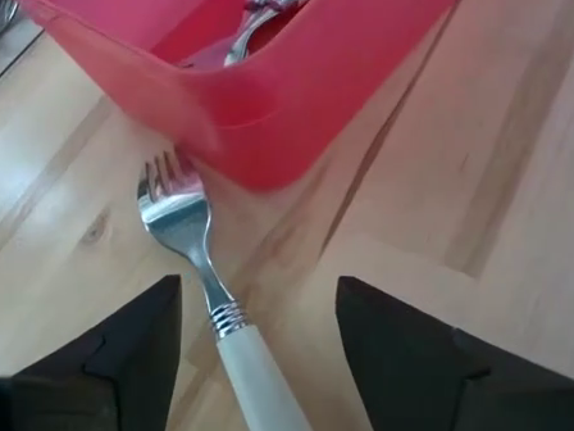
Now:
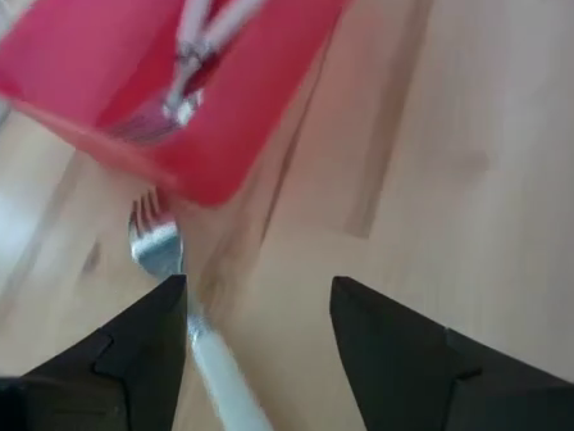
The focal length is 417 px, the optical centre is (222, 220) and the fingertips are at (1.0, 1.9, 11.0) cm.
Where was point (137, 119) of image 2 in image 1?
[187, 69]
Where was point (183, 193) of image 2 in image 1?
[225, 170]
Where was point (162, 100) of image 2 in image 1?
[225, 49]
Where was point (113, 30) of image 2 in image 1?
out of view
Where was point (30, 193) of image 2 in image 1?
[39, 137]
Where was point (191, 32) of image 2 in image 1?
out of view
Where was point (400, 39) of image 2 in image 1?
[551, 23]
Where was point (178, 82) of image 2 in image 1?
[247, 32]
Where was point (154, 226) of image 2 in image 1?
[172, 190]
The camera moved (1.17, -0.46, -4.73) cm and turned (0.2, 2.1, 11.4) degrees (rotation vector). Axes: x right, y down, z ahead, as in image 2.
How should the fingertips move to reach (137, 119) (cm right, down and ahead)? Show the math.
Match in image 1: (187, 69)
Lens distortion: small
With the camera's turn undone = (187, 69) rotated by (-0.2, -2.1, -11.4) degrees = (143, 81)
Disparity in y = 81 - 119 = -38 px
Pixels from centre = 81 - 220 = -139 px
Depth = (focal length * move down - pixels from centre * move ahead) / disparity = (417 * (-0.46) - (-139) * (-4.73)) / (-38) = (-191.82 - 657.47) / (-38) = -849.29 / (-38) = 22.3 cm
Right of the camera = (x - centre x) * depth / focal length = (137 - 222) * 22.3 / 417 = -4.5 cm
Down from the camera = (y - centre y) * depth / focal length = (119 - 220) * 22.3 / 417 = -5.4 cm
Offset = (right, down, depth) - fingertips = (-4.5, -5.4, 22.3) - (1.0, 1.9, 11.0) = (-5.5, -7.3, 11.3) cm
Between the fingers? no
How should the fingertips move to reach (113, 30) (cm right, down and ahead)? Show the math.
Match in image 1: out of view, so can't triangulate
Depth ~ 24.3 cm
Right of the camera = (x - centre x) * depth / focal length = (113 - 222) * 24.3 / 417 = -6.4 cm
Down from the camera = (y - centre y) * depth / focal length = (30 - 220) * 24.3 / 417 = -11.1 cm
Offset = (right, down, depth) - fingertips = (-6.4, -11.1, 24.3) - (1.0, 1.9, 11.0) = (-7.4, -13.0, 13.3) cm
Between the fingers? no
